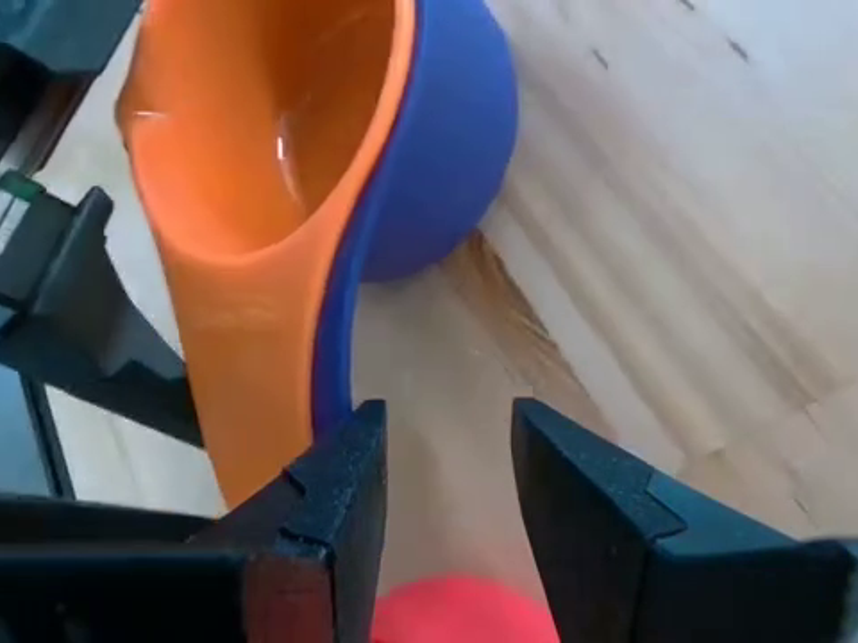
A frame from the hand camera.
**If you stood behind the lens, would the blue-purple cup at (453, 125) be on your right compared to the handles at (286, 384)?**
Yes

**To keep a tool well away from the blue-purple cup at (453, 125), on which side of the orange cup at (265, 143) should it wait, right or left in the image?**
Left

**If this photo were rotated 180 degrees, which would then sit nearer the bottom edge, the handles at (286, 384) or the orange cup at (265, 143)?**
The orange cup

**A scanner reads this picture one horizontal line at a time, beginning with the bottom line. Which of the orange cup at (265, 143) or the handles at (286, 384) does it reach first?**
The handles

